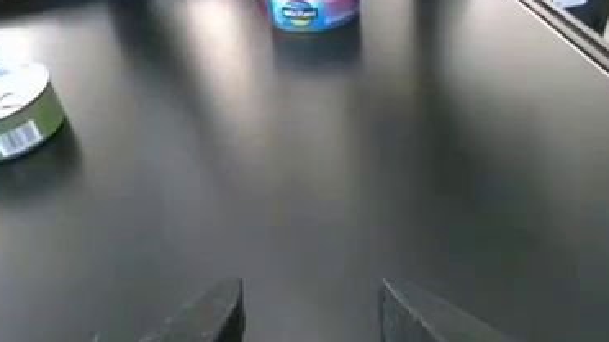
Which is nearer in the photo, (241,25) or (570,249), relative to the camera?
(570,249)

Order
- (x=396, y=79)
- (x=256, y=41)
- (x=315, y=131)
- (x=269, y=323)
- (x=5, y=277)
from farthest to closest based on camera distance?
(x=256, y=41) > (x=396, y=79) > (x=315, y=131) > (x=5, y=277) > (x=269, y=323)

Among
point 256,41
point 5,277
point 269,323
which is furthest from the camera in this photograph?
point 256,41

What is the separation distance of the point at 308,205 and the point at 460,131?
0.109 meters

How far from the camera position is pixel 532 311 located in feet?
0.748

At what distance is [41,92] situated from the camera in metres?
0.358

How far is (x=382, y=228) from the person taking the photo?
0.274m

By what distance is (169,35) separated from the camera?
48.4 cm

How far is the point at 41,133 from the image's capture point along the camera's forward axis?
1.182 ft

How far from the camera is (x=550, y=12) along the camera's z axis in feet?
1.440

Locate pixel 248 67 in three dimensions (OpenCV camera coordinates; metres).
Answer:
(-0.045, -0.080, 0.420)

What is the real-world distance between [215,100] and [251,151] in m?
0.072

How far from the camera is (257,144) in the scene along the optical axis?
0.341 m

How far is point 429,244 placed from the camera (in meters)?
0.262

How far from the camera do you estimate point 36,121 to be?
35.5 cm

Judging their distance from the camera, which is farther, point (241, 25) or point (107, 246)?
point (241, 25)

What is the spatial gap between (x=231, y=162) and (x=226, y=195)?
0.099 feet

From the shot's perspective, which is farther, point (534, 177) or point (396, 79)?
point (396, 79)

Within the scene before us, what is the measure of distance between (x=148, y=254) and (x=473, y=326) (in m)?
0.222

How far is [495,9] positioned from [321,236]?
286 millimetres

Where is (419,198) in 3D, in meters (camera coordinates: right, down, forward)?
(0.061, 0.015, 0.288)

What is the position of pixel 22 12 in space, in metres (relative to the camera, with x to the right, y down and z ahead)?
(-0.308, -0.173, 0.571)

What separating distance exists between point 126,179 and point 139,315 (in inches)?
4.31
